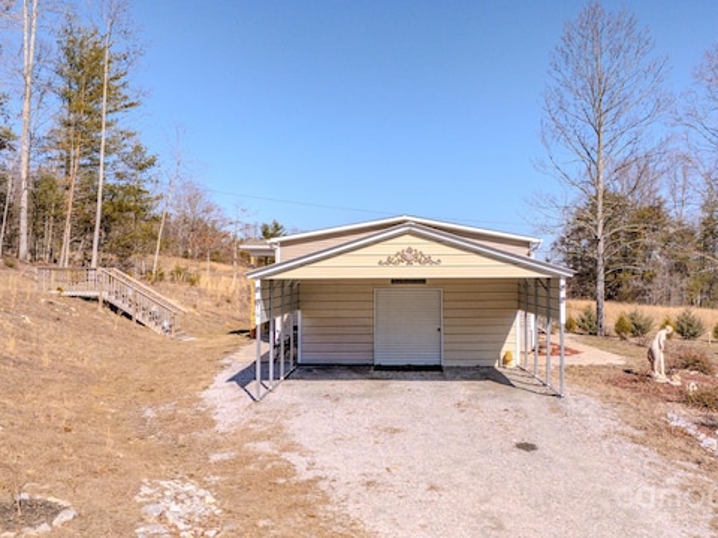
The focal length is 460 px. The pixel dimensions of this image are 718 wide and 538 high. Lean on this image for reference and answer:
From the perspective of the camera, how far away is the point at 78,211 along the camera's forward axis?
23.4 m

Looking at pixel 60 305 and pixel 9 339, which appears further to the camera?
pixel 60 305

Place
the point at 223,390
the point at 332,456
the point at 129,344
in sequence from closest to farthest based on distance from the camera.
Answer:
the point at 332,456 < the point at 223,390 < the point at 129,344

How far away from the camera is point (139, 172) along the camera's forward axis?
25.4 m

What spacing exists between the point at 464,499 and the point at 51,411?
6101mm

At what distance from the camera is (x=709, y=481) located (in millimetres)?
4920

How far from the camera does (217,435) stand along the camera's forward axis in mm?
6966

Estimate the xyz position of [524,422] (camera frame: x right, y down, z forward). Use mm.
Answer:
(2630, 2434, 7162)

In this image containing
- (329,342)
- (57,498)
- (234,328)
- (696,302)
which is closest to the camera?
(57,498)

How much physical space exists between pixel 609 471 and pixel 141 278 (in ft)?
79.9

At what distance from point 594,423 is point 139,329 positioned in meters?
14.0

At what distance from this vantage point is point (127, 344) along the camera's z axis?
1396cm

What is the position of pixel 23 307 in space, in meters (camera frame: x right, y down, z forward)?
(-8.93, 1.03, 13.35)

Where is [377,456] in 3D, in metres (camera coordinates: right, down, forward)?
(0.26, 2.42, 5.99)

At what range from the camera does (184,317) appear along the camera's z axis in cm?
1965

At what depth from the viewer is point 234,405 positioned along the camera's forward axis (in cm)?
844

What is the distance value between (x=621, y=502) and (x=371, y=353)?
7.40 m

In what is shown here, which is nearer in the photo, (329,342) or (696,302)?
(329,342)

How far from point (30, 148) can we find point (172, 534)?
27319 mm

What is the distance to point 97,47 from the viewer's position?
22.8 metres

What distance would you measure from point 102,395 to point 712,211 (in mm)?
15849

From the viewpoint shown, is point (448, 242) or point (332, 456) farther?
point (448, 242)

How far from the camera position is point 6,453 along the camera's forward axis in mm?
5222
